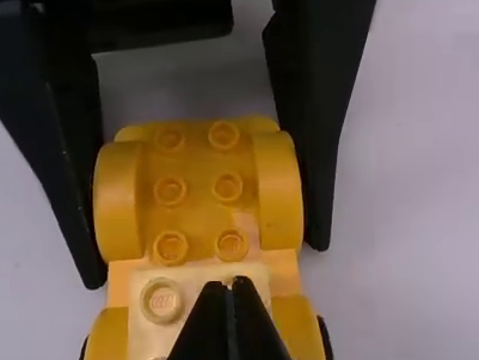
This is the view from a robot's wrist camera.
sideways and vertical correction to aim the gripper at the pale yellow block near (x=160, y=321)? Reply in plain English. Jog 15 millimeters to the left and 11 millimeters down.
By how much should the gripper move forward to bring its tips level with the pale yellow block near (x=160, y=321)? Reply in plain English. About 6 millimeters along the axis.
